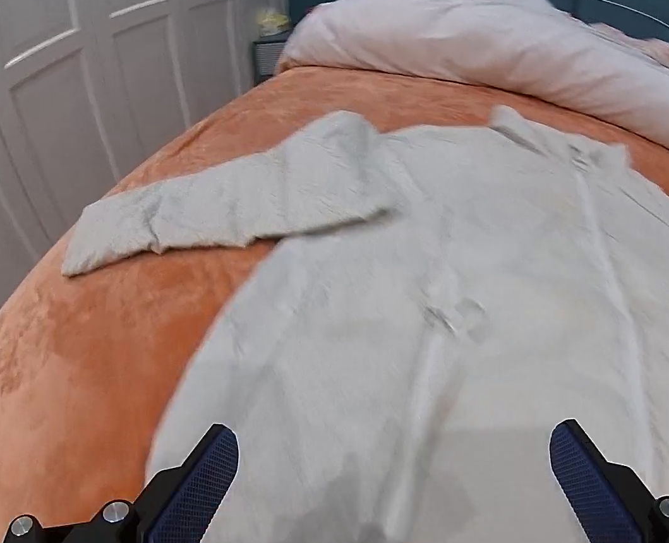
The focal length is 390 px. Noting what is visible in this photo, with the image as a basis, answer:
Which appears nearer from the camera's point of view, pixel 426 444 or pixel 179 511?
pixel 179 511

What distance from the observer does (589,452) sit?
0.077 metres

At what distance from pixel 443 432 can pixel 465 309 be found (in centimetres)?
9.9

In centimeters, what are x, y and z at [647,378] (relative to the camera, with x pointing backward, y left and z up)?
(-20.2, -21.6, -6.9)

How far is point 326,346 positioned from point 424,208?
0.197m

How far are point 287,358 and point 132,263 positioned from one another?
0.240m

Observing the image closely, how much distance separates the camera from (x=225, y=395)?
0.758 ft

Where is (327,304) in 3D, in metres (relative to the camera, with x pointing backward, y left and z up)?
(-0.297, 0.005, -0.025)

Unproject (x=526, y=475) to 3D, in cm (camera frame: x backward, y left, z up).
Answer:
(-16.9, -10.0, -10.7)

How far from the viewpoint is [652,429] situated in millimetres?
173

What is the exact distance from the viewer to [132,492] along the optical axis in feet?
0.681

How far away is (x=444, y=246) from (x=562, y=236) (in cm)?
12.8

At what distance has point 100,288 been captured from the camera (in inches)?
14.25

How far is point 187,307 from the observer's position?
1.096 feet

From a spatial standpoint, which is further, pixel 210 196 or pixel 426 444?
pixel 210 196

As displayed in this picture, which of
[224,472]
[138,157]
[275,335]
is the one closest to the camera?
[224,472]

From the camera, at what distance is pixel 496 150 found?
0.472 meters

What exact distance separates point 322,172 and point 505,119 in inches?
12.37

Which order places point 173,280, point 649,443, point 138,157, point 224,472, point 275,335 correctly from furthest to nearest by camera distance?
point 138,157, point 173,280, point 275,335, point 649,443, point 224,472

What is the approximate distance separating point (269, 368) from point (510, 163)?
1.267ft

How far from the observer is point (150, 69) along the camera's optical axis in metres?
1.186

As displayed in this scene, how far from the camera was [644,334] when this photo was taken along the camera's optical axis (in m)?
0.232

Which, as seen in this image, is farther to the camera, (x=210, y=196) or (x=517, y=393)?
(x=210, y=196)
